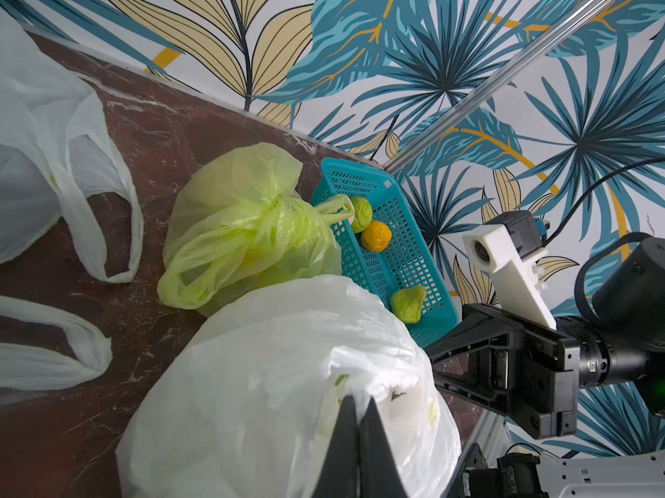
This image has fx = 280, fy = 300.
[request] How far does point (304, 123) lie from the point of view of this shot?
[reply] 659 millimetres
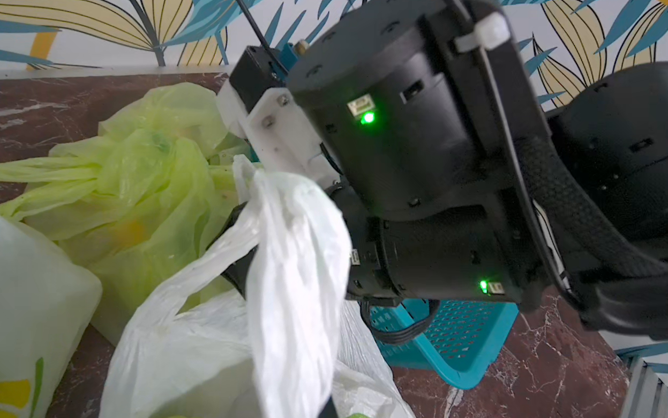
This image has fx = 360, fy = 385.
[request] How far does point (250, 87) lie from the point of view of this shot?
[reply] 201 millimetres
